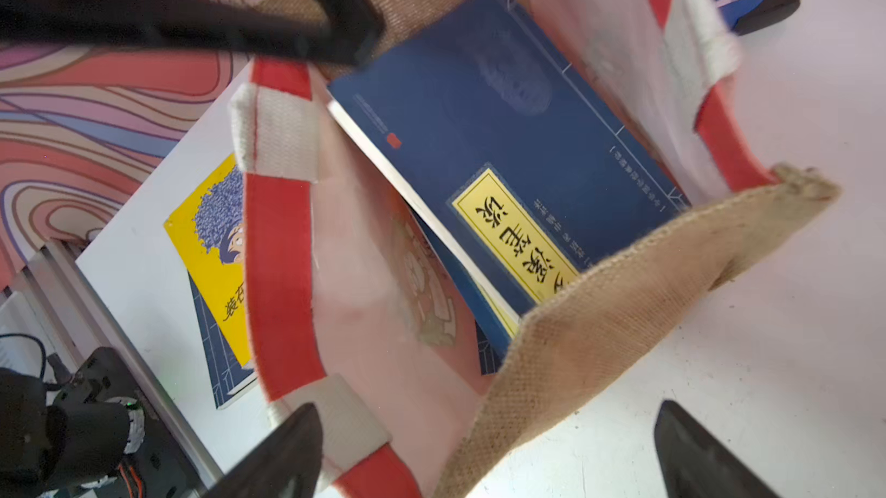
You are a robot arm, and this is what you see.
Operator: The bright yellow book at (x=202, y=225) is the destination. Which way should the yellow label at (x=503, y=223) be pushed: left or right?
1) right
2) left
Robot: 2
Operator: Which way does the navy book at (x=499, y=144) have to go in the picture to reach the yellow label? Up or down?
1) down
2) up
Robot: 1
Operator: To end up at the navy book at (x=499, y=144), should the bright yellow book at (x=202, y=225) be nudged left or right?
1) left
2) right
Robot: 2
